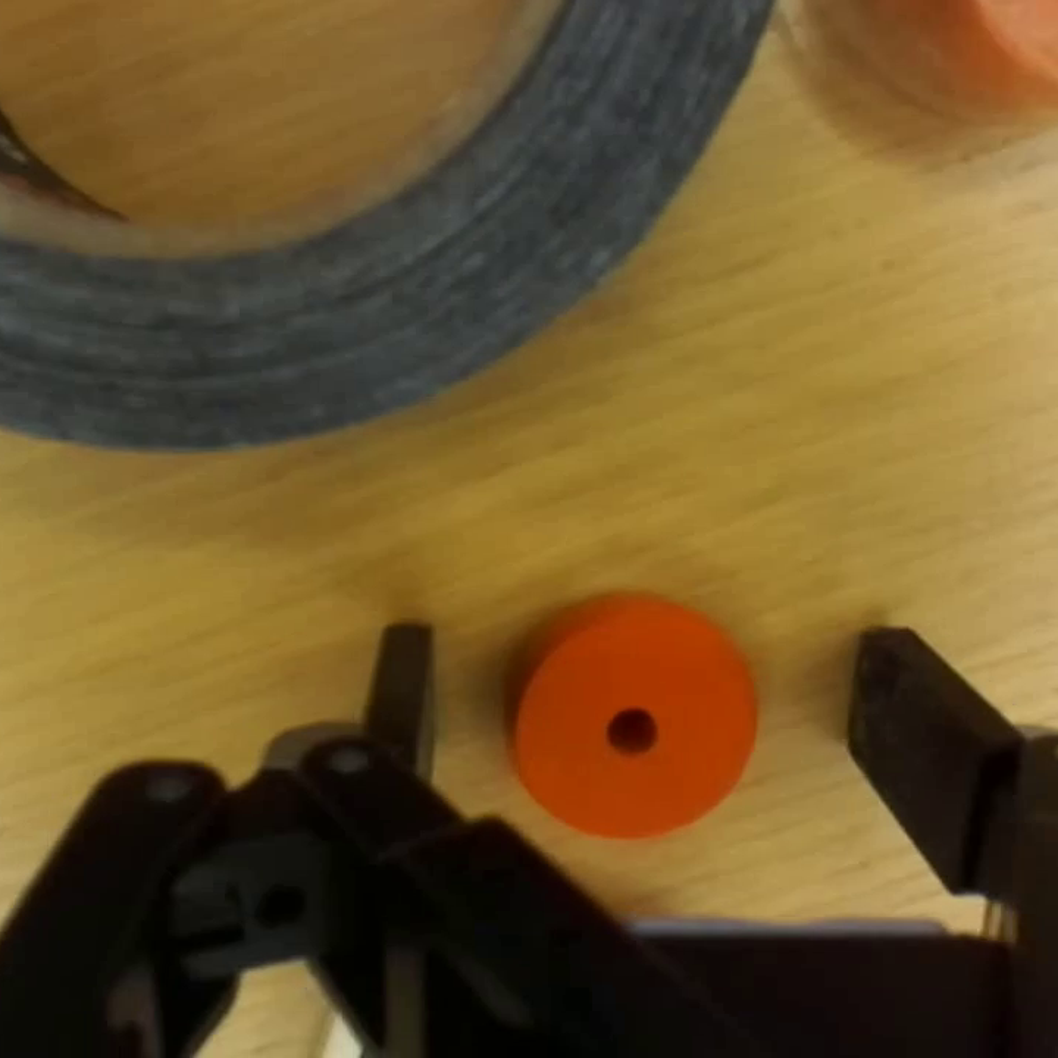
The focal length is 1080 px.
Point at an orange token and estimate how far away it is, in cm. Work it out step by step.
Pixel: (631, 778)
Edges: (510, 716), (758, 716)
Apparent span = 758 - 510 = 248 px
Actual span ~ 3.7 cm
Distance = focal length * actual span / apparent span = 1080 * 3.7 / 248 = 16.1 cm
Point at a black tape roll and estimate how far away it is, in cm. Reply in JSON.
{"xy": [213, 368], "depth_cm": 10.7}
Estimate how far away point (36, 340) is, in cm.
10.6
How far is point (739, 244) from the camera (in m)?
0.152
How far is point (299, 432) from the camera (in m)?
0.109
